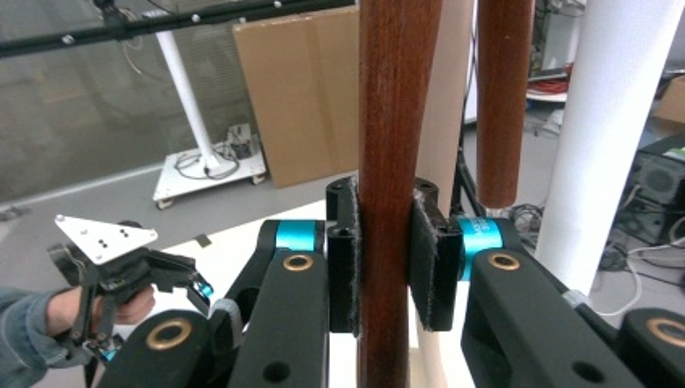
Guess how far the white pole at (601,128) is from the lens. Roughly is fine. Approx. 9cm
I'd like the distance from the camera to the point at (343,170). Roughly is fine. Approx. 215cm
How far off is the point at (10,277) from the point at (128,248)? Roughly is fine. Approx. 197cm
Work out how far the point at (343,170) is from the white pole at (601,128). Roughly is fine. Approx. 206cm
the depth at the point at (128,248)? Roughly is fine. Approx. 37cm
